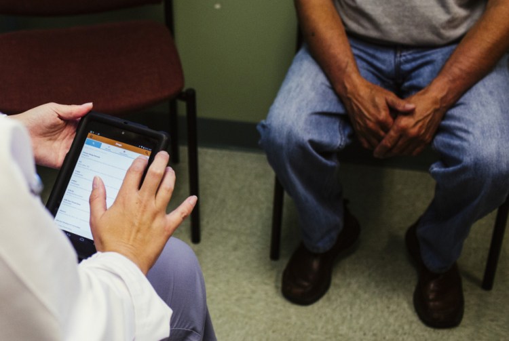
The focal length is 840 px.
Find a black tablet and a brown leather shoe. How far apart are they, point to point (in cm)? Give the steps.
Black tablet: at (100, 161), depth ≈ 129.8 cm
Brown leather shoe: at (435, 290), depth ≈ 167.8 cm
Difference across the image ≈ 65.0 cm
Depth difference = 167.8 − 129.8 = 38.0 cm
Distance = √(difference across the image² + depth difference²) = √(65.0² + 38.0²) = 75.3 cm
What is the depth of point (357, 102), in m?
1.535
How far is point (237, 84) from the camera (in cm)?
204.1
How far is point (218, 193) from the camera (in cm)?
200.1
